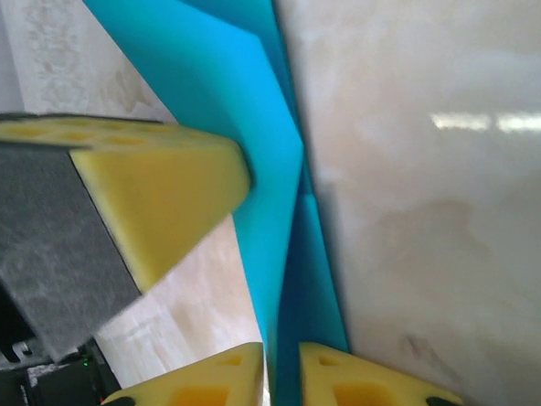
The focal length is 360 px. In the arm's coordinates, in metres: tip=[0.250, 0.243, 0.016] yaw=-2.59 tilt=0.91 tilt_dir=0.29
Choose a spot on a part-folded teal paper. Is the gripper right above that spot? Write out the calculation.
Part-folded teal paper: pixel (209, 55)
Spot straight below the gripper: (288, 356)
Offset right in the image ≈ -0.026 m
Offset up in the image ≈ 0.077 m
Image right, in the arm's axes = (cos(yaw), sin(yaw)) = (cos(-2.59), sin(-2.59)) = (-0.852, -0.524)
Image up, in the arm's axes = (-sin(yaw), cos(yaw)) = (0.524, -0.852)
Move = offset right × image right + offset up × image up = -0.026 × (-0.852, -0.524) + 0.077 × (0.524, -0.852) = (0.062, -0.052) m
New position = tip + move = (0.250, 0.243) + (0.062, -0.052) = (0.312, 0.191) m
Distance to move = √(0.062² + (-0.052)²) = 0.081 m
Lined up (within 0.02 m)? 0.081 ≥ 0.02, so no
